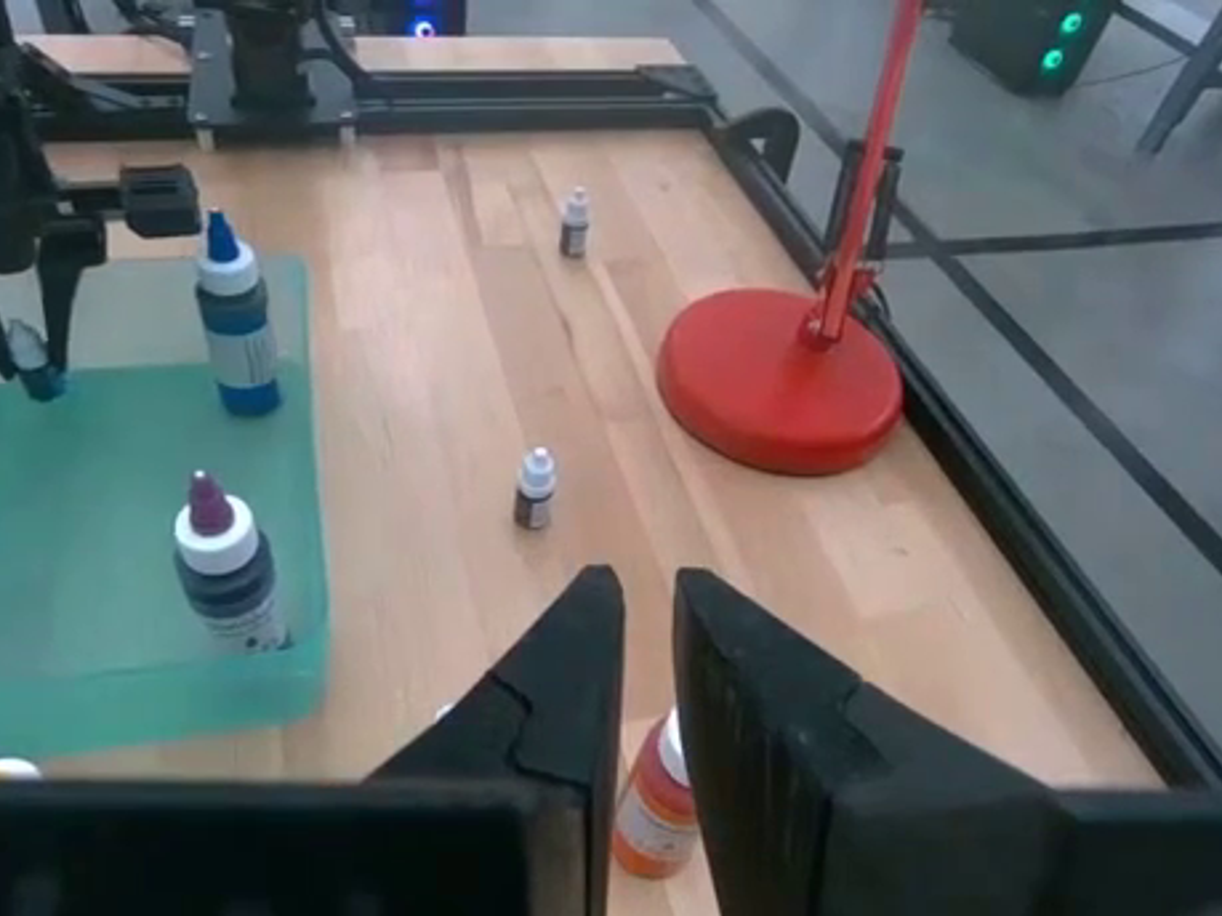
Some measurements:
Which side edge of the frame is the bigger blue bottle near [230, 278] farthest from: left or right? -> right
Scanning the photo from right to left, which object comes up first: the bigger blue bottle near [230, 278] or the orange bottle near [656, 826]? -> the orange bottle
